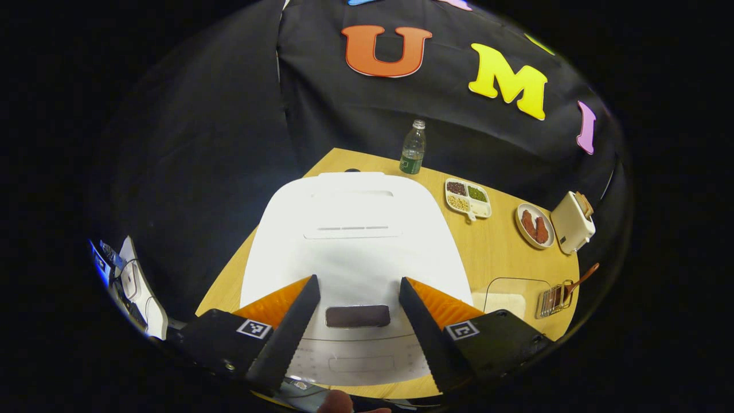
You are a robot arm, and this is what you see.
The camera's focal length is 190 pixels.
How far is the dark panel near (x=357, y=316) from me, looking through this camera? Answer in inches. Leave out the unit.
5.4

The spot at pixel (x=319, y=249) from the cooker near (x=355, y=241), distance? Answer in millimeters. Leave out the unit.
40

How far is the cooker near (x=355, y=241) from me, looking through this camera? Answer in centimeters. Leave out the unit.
19.5

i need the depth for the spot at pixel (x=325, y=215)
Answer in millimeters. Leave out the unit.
219

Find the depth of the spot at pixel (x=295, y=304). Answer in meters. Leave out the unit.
0.102

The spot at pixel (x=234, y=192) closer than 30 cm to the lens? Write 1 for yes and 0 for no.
0

